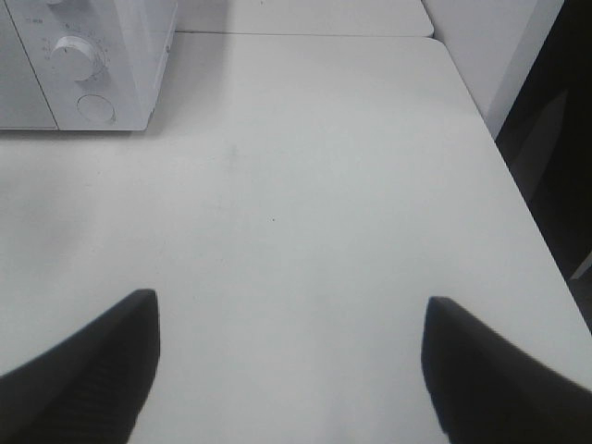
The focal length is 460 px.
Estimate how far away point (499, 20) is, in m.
0.541
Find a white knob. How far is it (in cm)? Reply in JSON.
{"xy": [77, 59], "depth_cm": 41.5}
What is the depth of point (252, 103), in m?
0.567
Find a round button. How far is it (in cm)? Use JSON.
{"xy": [95, 108], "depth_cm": 47.3}
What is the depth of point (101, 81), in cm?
45.0
